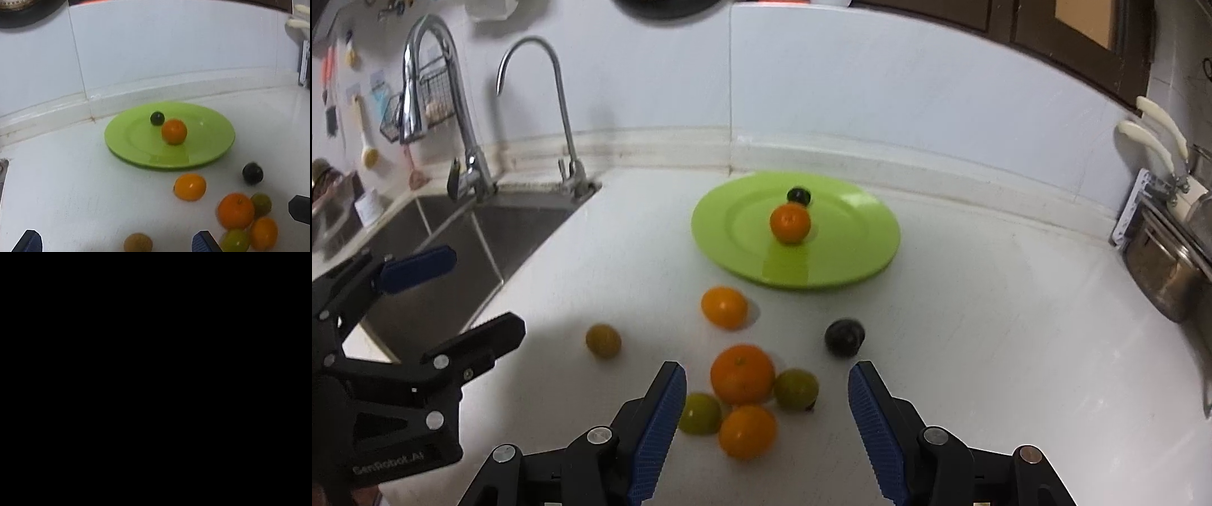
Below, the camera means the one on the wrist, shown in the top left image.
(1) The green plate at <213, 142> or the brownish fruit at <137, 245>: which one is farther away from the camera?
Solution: the green plate
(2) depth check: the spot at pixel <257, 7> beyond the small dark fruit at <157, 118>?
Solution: yes
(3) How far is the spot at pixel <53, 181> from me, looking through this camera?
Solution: ~30.3cm
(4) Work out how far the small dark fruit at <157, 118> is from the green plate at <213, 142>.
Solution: ~11.3cm
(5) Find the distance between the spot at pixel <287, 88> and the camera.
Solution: ~66.4cm
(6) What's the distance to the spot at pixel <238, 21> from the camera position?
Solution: ~53.7cm
